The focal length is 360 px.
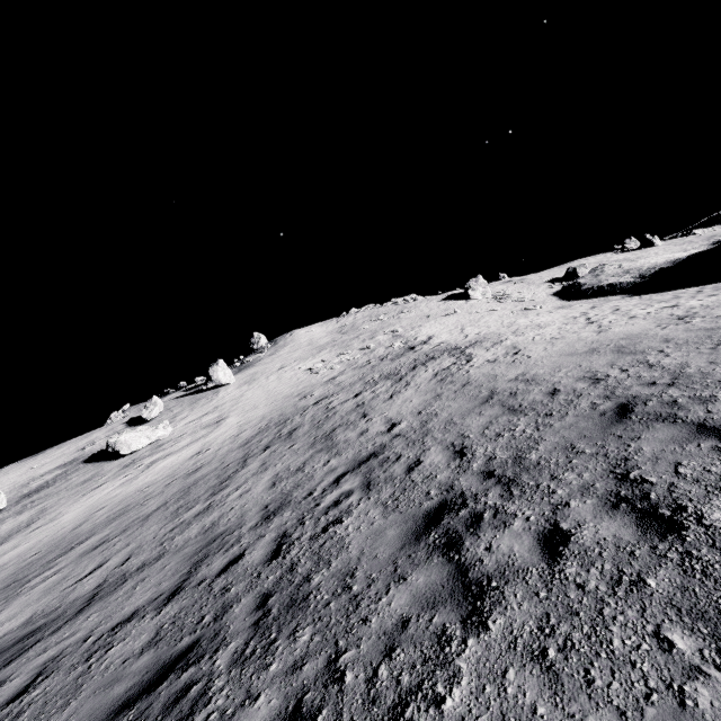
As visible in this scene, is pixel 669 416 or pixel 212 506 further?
pixel 212 506

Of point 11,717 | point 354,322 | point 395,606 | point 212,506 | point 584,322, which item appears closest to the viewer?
point 395,606

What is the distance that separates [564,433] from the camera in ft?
22.1

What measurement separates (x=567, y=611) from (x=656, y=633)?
0.64 meters

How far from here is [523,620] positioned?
324 centimetres

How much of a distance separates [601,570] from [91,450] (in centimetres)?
3253

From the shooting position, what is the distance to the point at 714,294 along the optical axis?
17656 millimetres

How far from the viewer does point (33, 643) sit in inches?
280

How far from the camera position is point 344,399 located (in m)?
17.9

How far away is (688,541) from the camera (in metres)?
3.35

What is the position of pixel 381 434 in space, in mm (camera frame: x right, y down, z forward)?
(651, 2304, 11258)

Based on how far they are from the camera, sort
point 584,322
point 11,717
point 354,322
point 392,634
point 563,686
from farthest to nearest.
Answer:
1. point 354,322
2. point 584,322
3. point 11,717
4. point 392,634
5. point 563,686

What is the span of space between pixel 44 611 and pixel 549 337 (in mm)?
19275

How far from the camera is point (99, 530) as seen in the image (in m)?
13.0

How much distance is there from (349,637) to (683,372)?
8.09 m

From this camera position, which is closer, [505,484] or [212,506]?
[505,484]

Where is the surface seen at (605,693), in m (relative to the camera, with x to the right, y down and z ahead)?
(1.66, 2.26, 2.44)

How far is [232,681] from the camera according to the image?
3.97 m

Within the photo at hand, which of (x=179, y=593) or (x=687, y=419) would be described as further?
(x=179, y=593)

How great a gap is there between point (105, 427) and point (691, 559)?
40.6 m

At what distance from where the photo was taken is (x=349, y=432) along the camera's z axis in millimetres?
12617

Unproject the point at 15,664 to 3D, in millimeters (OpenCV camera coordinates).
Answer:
(-6274, 5517, 6551)

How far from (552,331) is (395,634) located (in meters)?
17.6
